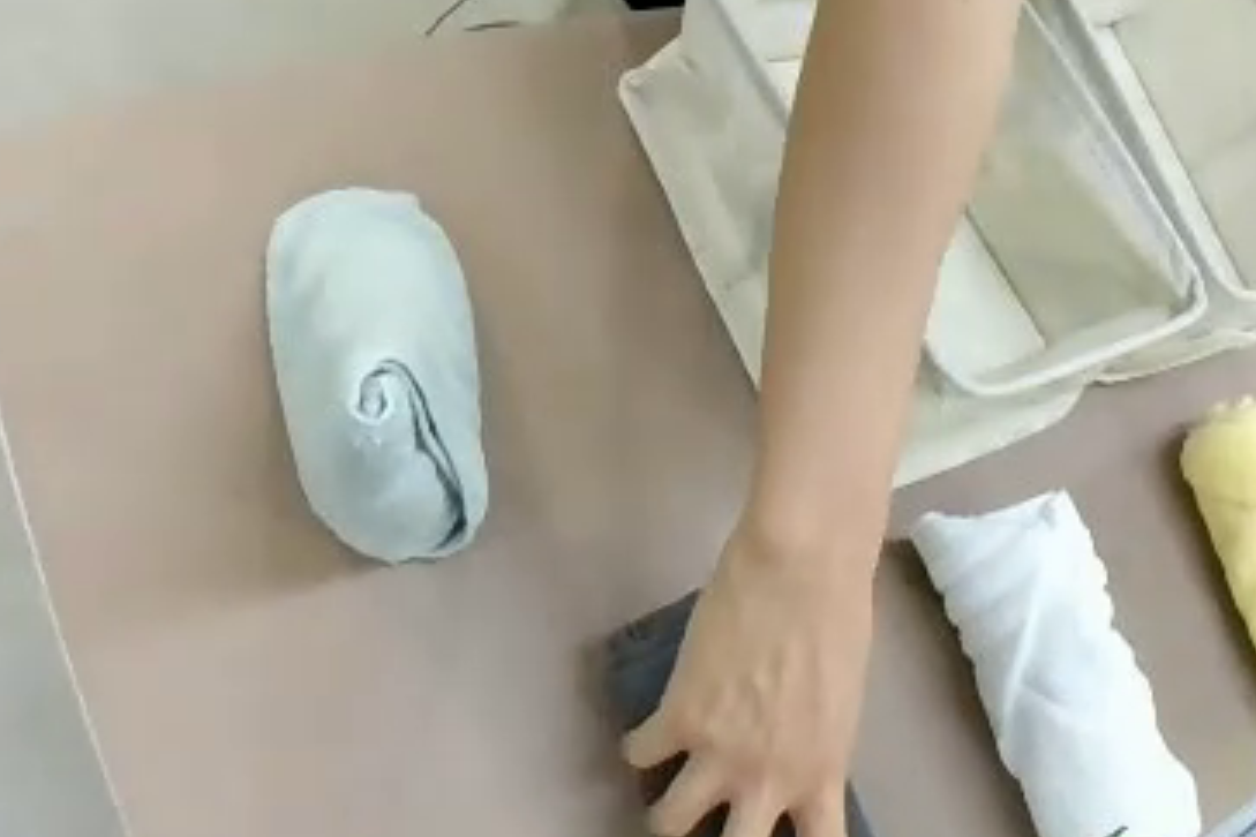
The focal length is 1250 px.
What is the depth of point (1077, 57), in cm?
68.2
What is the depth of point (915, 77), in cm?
47.5
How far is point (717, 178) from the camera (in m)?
0.650
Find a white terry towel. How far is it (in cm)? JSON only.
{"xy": [1015, 572], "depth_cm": 62.5}
